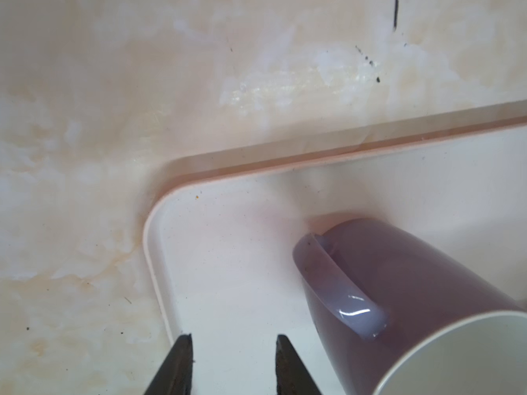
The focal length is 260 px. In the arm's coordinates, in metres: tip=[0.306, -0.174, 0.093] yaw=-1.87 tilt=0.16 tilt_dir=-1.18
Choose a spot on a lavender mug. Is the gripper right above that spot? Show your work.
Lavender mug: pixel (416, 338)
Where the gripper would land: (213, 233)
Error right in the image ~ 0.072 m
Error up in the image ~ -0.002 m
Image right, in the arm's axes = (cos(yaw), sin(yaw)) = (cos(-1.87), sin(-1.87)) = (-0.295, -0.956)
Image up, in the arm's axes = (-sin(yaw), cos(yaw)) = (0.956, -0.295)
Move = error right * image right + error up * image up = 0.072 * (-0.295, -0.956) + (-0.002) * (0.956, -0.295) = (-0.023, -0.068) m
Target = tip + move = (0.306, -0.174) + (-0.023, -0.068) = (0.283, -0.242) m
Distance to move = sqrt((-0.023)**2 + (-0.068)**2) = 0.072 m
Lined up (within 0.02 m)? 0.072 >= 0.02, so no
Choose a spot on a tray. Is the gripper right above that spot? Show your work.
Tray: pixel (507, 197)
Where the gripper would land: (213, 233)
Error right in the image ~ 0.212 m
Error up in the image ~ 0.015 m
Image right, in the arm's axes = (cos(yaw), sin(yaw)) = (cos(-1.87), sin(-1.87)) = (-0.295, -0.956)
Image up, in the arm's axes = (-sin(yaw), cos(yaw)) = (0.956, -0.295)
Move = error right * image right + error up * image up = 0.212 * (-0.295, -0.956) + 0.015 * (0.956, -0.295) = (-0.048, -0.207) m
Target = tip + move = (0.306, -0.174) + (-0.048, -0.207) = (0.258, -0.381) m
Distance to move = sqrt((-0.048)**2 + (-0.207)**2) = 0.212 m
Lined up (within 0.02 m)? 0.212 >= 0.02, so no
